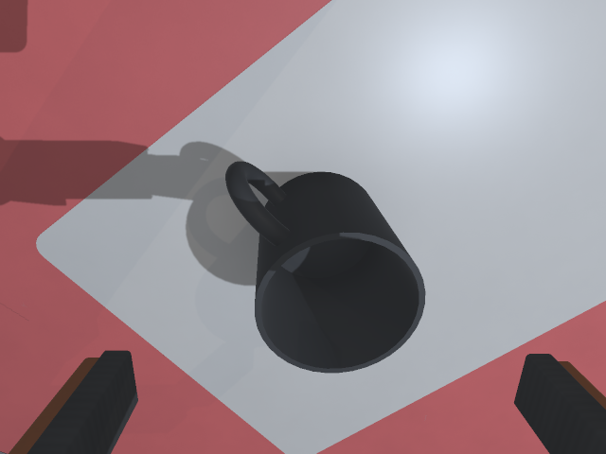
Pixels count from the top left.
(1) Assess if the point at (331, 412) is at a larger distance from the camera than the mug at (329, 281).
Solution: yes
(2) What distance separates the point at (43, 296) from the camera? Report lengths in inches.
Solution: approx. 10.1 in
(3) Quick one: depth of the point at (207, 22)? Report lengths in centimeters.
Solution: approx. 19.5 cm
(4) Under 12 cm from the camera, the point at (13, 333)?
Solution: no
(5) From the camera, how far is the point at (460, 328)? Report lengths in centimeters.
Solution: approx. 29.8 cm
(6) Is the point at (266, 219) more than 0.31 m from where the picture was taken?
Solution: no
